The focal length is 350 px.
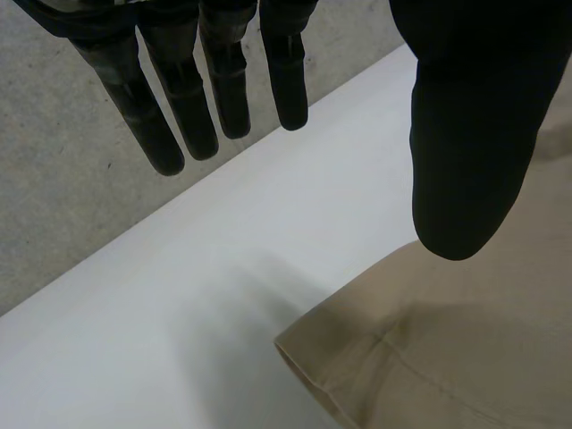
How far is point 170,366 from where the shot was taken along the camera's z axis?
24.7 centimetres

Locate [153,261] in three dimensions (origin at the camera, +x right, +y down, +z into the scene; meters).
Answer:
(-0.159, 0.052, 0.417)

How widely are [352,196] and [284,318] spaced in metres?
0.147

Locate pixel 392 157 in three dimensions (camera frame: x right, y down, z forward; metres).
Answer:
(0.109, -0.062, 0.361)

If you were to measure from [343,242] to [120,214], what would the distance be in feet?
1.400

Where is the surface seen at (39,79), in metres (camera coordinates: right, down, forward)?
(-0.340, -0.190, 0.479)

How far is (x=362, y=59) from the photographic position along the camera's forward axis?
763 mm

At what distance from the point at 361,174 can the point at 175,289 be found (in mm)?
217

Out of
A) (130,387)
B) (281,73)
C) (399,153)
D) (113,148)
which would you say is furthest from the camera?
(113,148)

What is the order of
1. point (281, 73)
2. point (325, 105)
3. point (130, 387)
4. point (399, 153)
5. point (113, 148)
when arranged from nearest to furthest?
point (281, 73) → point (130, 387) → point (399, 153) → point (113, 148) → point (325, 105)

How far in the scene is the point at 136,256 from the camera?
0.454 m

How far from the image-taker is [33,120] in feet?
1.587

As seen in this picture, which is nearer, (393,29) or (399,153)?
(399,153)

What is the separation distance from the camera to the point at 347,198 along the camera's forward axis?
0.335 metres

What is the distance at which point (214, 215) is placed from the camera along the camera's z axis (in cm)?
45.0

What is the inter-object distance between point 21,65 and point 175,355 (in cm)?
46.1

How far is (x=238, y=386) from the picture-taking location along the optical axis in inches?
8.08

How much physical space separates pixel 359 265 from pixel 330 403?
99 mm

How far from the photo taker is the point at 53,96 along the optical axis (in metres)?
0.490

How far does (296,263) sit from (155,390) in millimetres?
134

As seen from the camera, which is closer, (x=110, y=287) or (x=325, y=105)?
(x=110, y=287)

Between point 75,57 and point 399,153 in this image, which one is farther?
point 75,57

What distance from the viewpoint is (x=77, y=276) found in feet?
1.637
